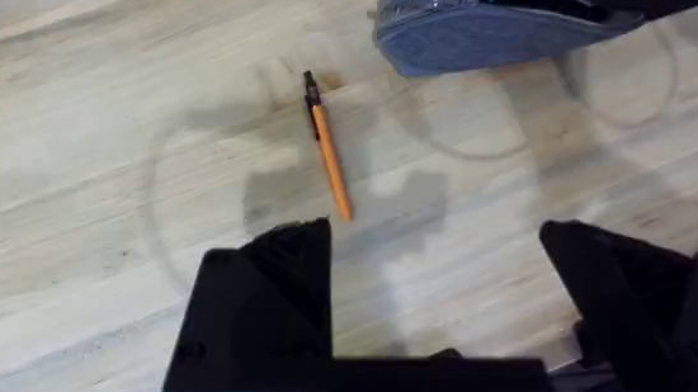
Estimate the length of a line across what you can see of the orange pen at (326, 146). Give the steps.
Physical span ≈ 14.3 cm
Endpoints: (305, 73), (347, 219)
Span in pixels = sqrt((347 - 305)^2 + (219 - 73)^2) = 152 px
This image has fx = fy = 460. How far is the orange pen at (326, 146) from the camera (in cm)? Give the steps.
Distance = focal length * physical span / span in pixels = 460 * 14.3 / 152 = 43.3 cm
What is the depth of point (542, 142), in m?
0.47
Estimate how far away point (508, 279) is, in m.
0.48
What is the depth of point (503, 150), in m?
0.47
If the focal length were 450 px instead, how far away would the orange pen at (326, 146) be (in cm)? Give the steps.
Distance = focal length * physical span / span in pixels = 450 * 14.3 / 152 = 42.3 cm
